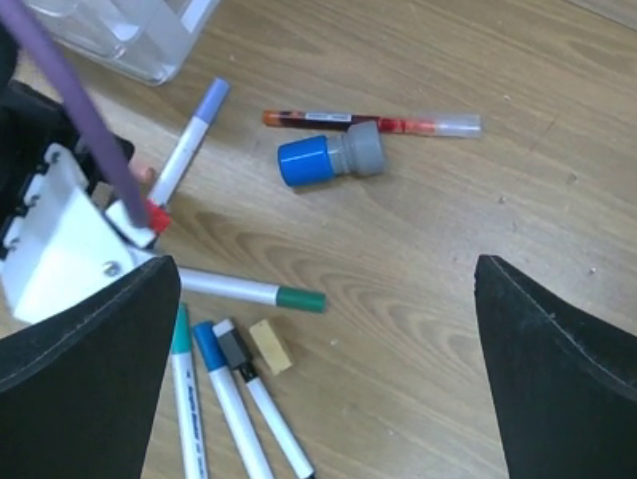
> Need depth of the surface at (508, 5) from the camera. I need it in cm.
Roughly 40.6 cm
> Need depth of the surface at (259, 368) from the camera. I need it in cm.
Roughly 40.5 cm
> Need depth of the surface at (102, 98) from the camera. I need it in cm.
Roughly 43.1 cm
> Need depth of the surface at (334, 396) from the camera. I need it in cm.
Roughly 39.9 cm
> Need depth of the surface at (406, 193) from the camera. I need it in cm.
Roughly 40.4 cm
> Need depth of the surface at (414, 366) from the camera. I need it in cm.
Roughly 39.5 cm
> Guess how far the surface at (90, 342) is from the lens. I need it in cm.
Roughly 10.4 cm
